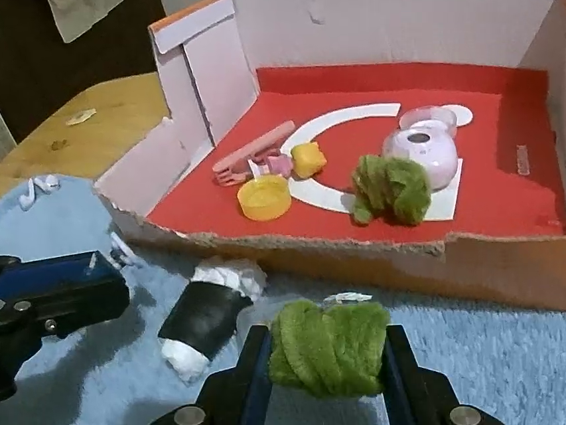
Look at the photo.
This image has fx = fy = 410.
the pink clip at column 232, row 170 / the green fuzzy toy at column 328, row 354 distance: 19.1 centimetres.
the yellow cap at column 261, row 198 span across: 3.0 centimetres.
